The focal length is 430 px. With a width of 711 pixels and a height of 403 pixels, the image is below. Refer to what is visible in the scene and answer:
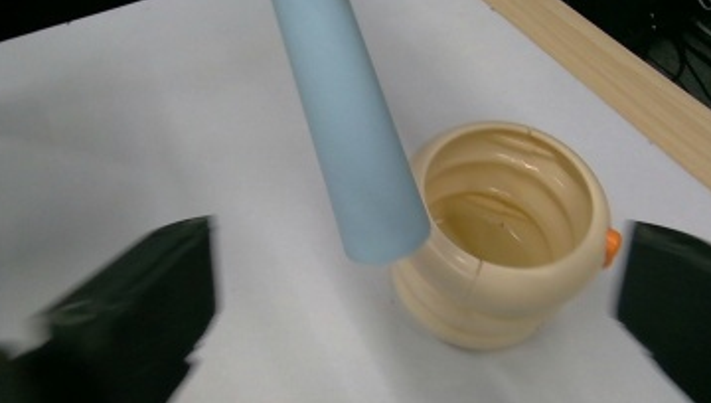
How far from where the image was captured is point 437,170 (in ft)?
0.72

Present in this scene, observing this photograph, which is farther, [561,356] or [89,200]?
[89,200]

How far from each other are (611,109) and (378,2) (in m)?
0.25

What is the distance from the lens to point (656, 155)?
1.054 ft

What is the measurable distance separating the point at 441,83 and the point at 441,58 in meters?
0.03

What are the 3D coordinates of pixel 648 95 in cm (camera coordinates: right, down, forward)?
(27.0, -9.7, 38.2)

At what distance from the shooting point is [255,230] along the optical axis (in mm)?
308

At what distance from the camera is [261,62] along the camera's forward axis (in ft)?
1.32

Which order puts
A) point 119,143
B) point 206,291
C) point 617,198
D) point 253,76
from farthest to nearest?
point 253,76 > point 119,143 > point 617,198 > point 206,291

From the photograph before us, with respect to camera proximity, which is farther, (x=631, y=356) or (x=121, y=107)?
(x=121, y=107)

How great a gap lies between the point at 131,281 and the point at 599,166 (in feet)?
1.10

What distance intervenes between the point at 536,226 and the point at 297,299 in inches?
6.04

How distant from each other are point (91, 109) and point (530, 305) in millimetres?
385

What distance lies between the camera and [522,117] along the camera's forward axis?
1.141 ft

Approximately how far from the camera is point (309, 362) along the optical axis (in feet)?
0.85

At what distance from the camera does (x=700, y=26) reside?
133.7 cm

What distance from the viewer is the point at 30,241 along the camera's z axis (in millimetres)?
314

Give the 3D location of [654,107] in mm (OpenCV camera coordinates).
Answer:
(270, -85, 374)

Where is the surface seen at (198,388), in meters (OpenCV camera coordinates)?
(-0.092, 0.109, 0.254)

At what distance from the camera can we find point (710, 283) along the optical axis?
0.202 feet

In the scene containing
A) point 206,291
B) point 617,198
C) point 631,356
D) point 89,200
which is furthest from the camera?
point 89,200

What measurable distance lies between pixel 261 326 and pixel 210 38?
0.29m

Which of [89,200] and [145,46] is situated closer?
[89,200]
